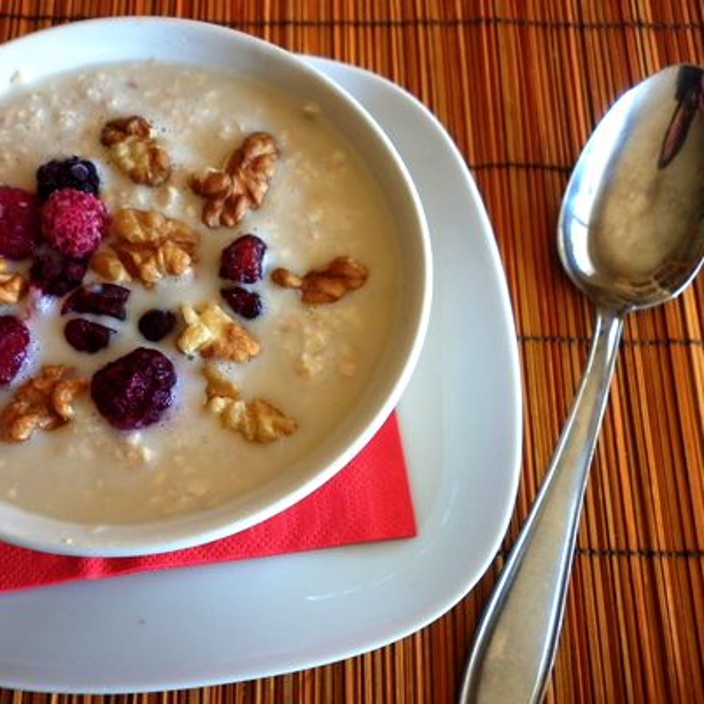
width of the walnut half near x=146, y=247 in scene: 1.8 centimeters
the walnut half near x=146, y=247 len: 2.6 centimeters
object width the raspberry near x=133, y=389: 1.9 centimeters
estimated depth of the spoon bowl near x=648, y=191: 30.7 centimeters
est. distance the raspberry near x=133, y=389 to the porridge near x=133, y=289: 2.8 centimeters
